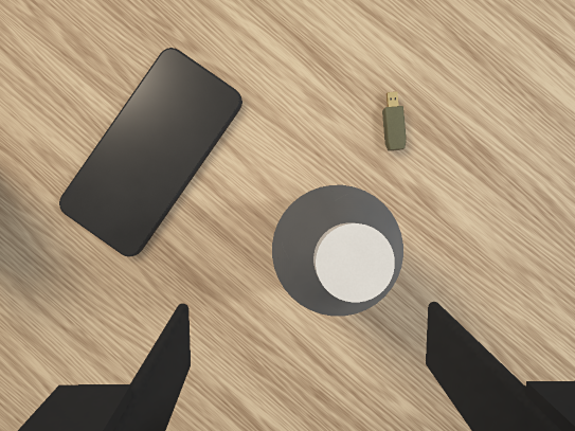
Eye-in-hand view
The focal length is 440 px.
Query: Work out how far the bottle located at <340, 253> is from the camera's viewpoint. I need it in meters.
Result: 0.169 meters
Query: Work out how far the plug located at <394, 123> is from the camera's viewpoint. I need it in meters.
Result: 0.349 meters
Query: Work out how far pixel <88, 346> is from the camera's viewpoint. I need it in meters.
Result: 0.360 meters
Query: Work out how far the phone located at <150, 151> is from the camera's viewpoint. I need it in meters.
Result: 0.352 meters
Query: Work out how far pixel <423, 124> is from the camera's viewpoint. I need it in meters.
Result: 0.361 meters
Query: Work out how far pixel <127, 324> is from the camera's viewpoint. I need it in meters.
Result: 0.360 meters
